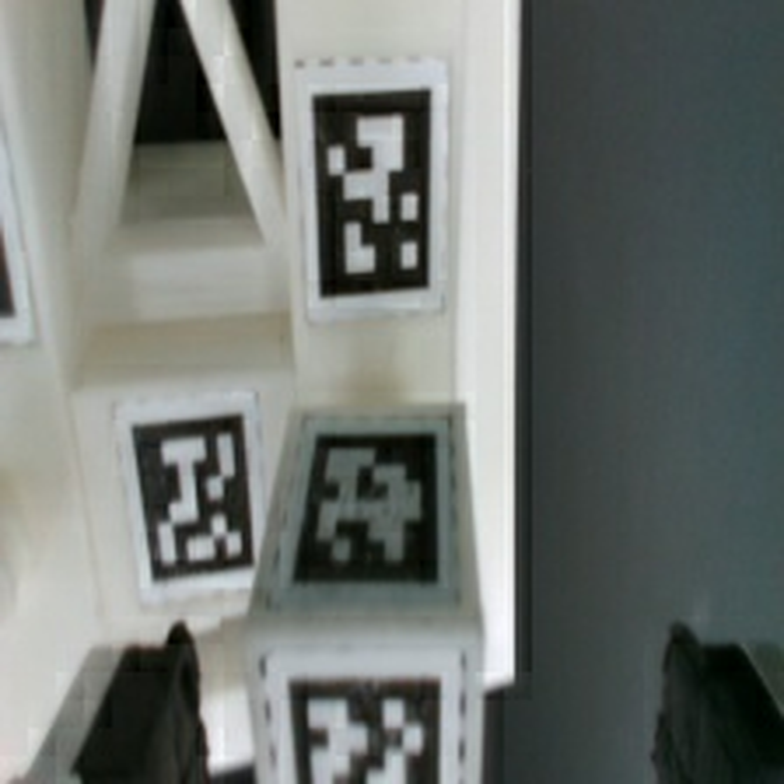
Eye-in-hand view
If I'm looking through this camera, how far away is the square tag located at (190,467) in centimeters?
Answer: 10.8 cm
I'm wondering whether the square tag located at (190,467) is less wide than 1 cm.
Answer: no
